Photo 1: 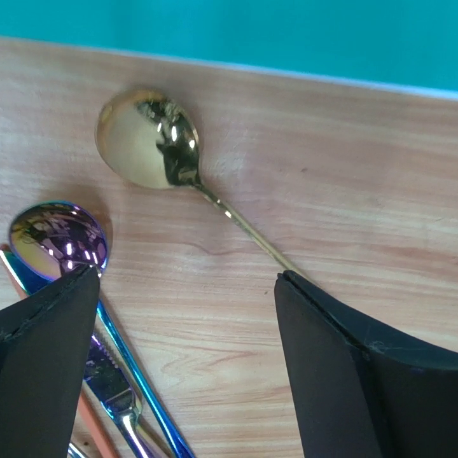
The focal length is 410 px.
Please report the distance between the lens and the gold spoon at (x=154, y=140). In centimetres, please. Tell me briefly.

Approximately 18 centimetres.

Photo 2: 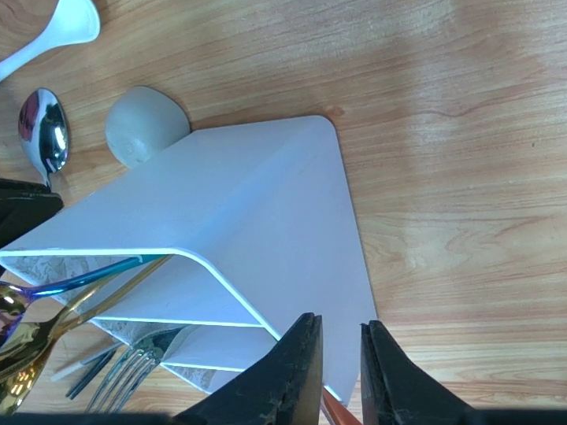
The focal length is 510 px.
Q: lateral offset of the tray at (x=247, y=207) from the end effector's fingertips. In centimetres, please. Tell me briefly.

Something like 3 centimetres to the left.

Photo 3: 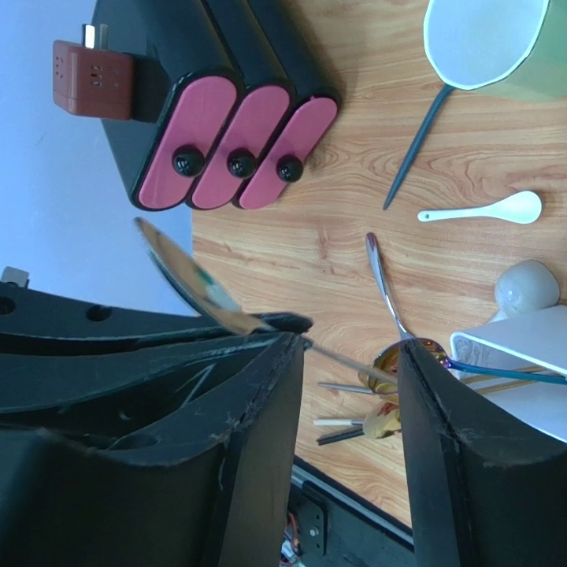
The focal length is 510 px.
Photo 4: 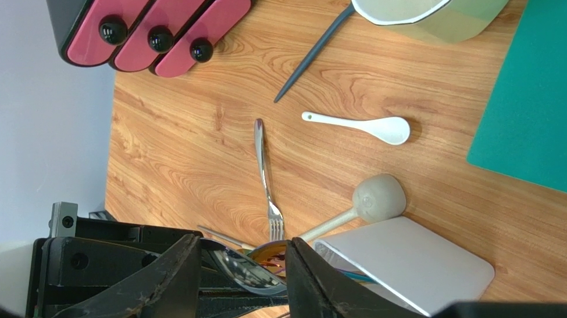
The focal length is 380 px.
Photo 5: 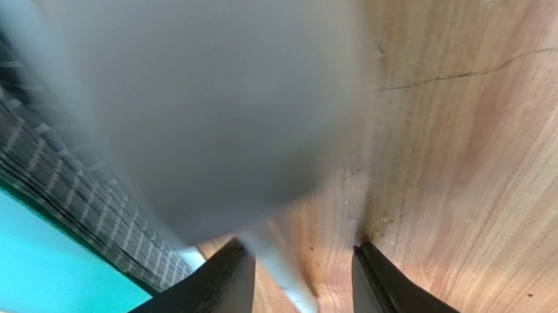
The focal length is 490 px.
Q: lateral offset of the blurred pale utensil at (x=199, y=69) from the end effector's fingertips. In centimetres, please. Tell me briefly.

From here, 2 centimetres to the left.

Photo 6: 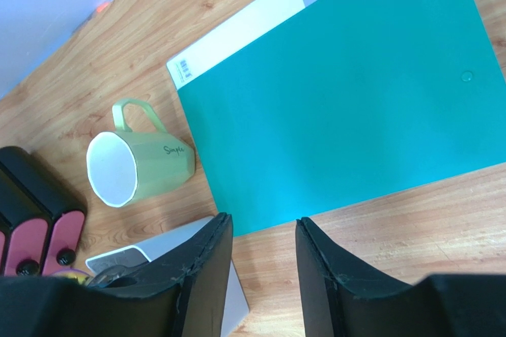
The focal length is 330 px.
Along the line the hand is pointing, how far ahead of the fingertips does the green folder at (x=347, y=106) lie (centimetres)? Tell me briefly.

That'd be 18 centimetres.

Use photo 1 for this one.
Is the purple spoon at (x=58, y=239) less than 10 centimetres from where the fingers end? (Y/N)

Y

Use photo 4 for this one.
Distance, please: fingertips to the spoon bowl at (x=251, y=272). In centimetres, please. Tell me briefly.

Distance is 5 centimetres.

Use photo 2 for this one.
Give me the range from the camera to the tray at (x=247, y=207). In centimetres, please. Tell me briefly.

I'd say 19 centimetres.

